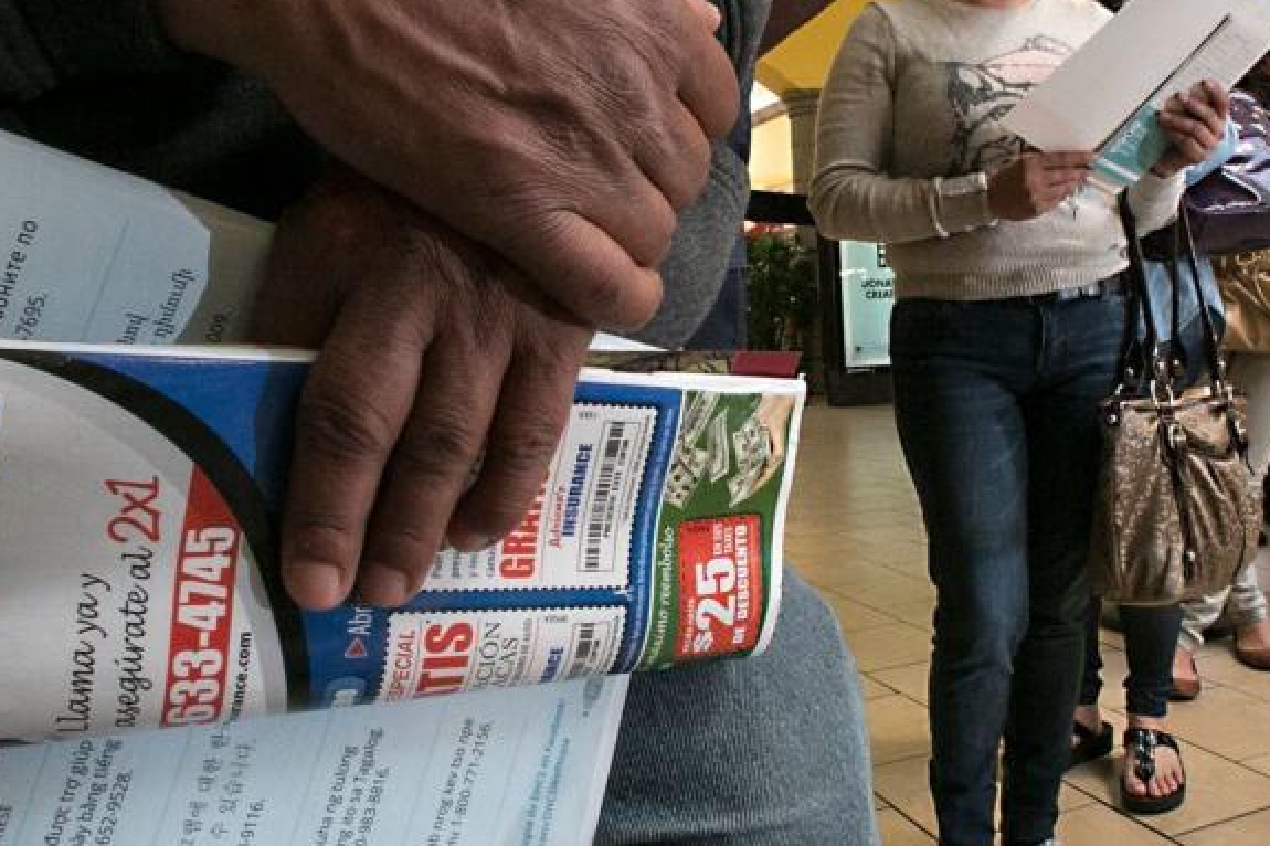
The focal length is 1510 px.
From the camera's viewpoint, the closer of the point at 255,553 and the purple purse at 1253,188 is the point at 255,553.
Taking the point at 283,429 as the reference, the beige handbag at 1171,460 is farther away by 1.33 m.
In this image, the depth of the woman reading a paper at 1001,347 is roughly 2.12 m.
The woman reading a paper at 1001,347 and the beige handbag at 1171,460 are 0.28 m apart.
